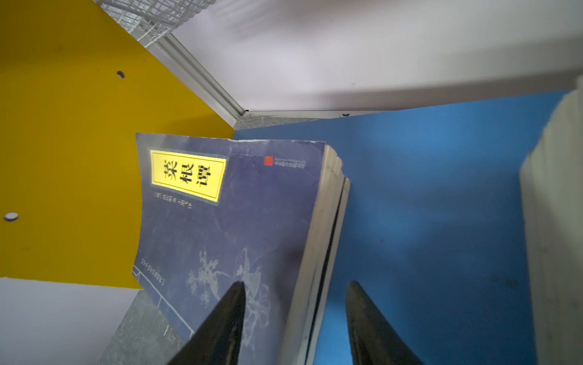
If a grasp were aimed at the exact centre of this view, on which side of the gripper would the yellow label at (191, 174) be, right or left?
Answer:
left
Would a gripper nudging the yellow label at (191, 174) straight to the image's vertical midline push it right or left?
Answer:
right
